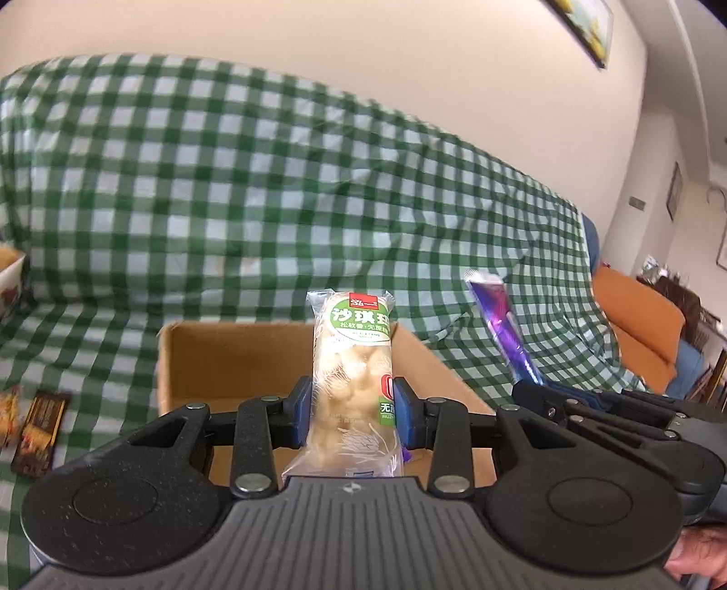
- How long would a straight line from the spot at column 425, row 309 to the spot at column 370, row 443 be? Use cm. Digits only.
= 58.4
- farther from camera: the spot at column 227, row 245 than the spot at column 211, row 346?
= Yes
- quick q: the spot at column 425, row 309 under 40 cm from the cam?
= No
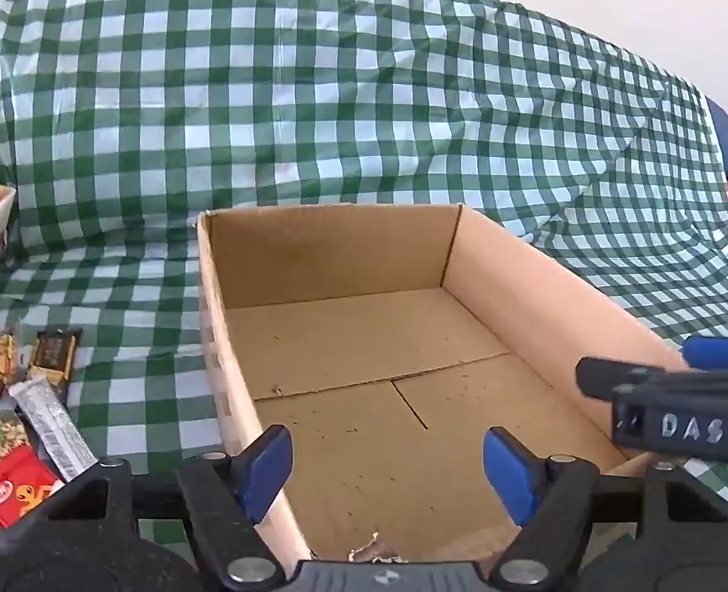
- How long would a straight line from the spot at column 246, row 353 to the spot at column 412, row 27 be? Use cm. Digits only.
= 56.6
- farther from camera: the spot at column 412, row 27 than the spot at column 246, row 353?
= Yes
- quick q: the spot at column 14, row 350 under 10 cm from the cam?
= No
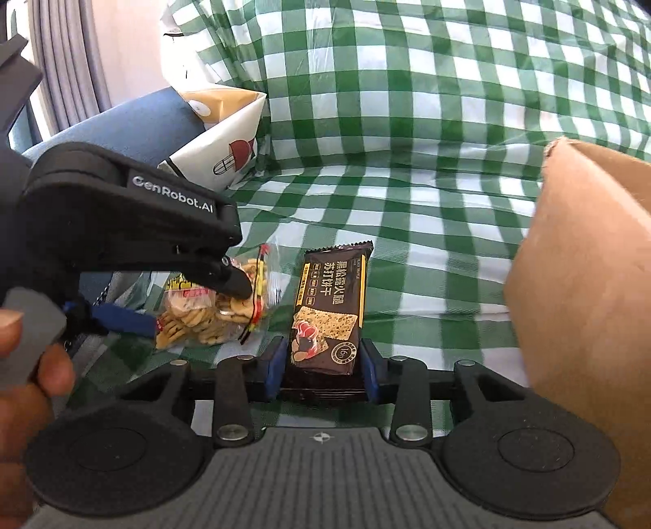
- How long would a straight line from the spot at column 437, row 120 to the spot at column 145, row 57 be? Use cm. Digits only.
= 69.8
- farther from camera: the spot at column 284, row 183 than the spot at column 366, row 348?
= Yes
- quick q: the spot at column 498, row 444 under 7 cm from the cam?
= Yes
